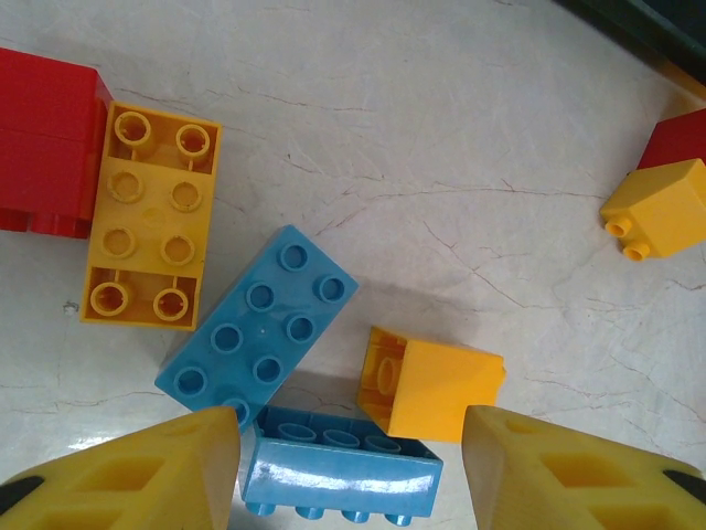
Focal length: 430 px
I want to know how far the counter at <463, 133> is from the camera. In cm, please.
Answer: 17.9 cm
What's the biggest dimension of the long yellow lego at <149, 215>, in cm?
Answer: 6.3 cm
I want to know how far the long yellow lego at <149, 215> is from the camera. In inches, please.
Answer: 4.9 in
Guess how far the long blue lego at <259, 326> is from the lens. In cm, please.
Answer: 13.5 cm
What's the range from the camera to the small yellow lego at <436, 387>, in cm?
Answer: 14.2 cm
